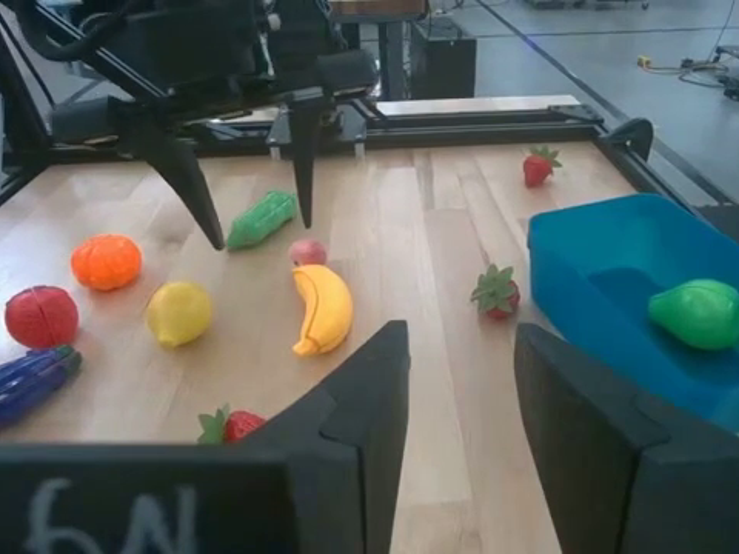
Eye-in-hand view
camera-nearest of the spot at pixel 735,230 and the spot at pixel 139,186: The spot at pixel 139,186
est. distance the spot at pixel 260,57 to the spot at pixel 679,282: 34.6 cm
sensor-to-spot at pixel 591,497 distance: 7.1 cm
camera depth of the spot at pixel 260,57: 26.0 cm
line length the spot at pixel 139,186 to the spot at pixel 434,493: 50.9 cm
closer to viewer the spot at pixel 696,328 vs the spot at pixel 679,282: The spot at pixel 696,328
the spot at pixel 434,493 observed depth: 27.8 cm
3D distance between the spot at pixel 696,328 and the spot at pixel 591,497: 31.6 cm
